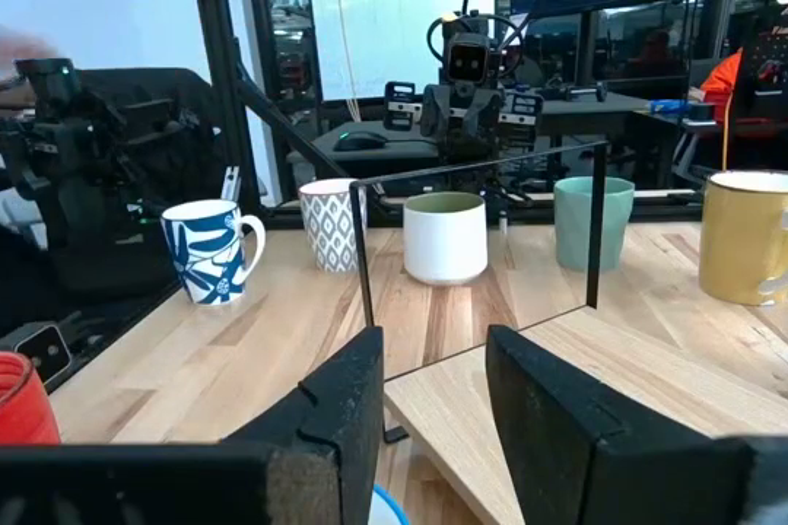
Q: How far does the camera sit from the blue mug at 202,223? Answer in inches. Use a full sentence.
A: The estimated depth of the blue mug at 202,223 from the camera is 19.2 in.
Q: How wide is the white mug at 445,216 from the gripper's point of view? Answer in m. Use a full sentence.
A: A gripper closing on the white mug at 445,216 needs an opening of about 0.095 m.
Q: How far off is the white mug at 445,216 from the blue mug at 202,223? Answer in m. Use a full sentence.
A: Measured point to point, the blue mug at 202,223 and the white mug at 445,216 are 0.257 m apart.
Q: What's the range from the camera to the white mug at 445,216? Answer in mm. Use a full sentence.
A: The camera is separated from the white mug at 445,216 by 510 mm.
